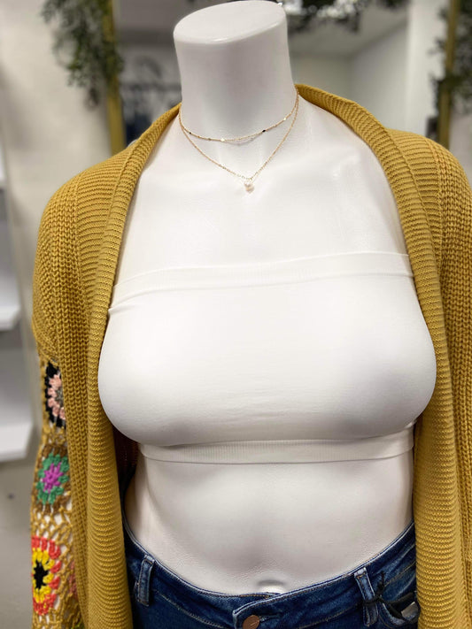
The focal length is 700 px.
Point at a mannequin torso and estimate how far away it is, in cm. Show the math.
Location: (269, 491)
Opposite edges: (266, 590), (301, 102)
Apparent span = √((301 - 266)² + (590 - 102)²) = 489 px
Actual span ≈ 48.9 cm
Distance = focal length · actual span / apparent span = 700 · 48.9 / 489 = 70.0 cm
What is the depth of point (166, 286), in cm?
68.6
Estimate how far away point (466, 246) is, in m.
0.72
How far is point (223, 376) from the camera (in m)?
0.65
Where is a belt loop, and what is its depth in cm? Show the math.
Location: (144, 580)
Opposite edges: (142, 603), (147, 555)
Apparent span = √((147 - 142)² + (603 - 555)²) = 48 px
Actual span ≈ 5.2 cm
Distance = focal length · actual span / apparent span = 700 · 5.2 / 48 = 75.8 cm
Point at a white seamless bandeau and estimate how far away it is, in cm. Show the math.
Location: (251, 280)
Opposite edges: (110, 312), (423, 395)
Apparent span = √((423 - 110)² + (395 - 312)²) = 324 px
Actual span ≈ 31.5 cm
Distance = focal length · actual span / apparent span = 700 · 31.5 / 324 = 68.1 cm
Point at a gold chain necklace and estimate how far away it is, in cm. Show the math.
Location: (246, 179)
Opposite edges: (204, 157), (290, 130)
Apparent span = √((290 - 204)² + (157 - 130)²) = 90 px
Actual span ≈ 9.5 cm
Distance = focal length · actual span / apparent span = 700 · 9.5 / 90 = 73.9 cm
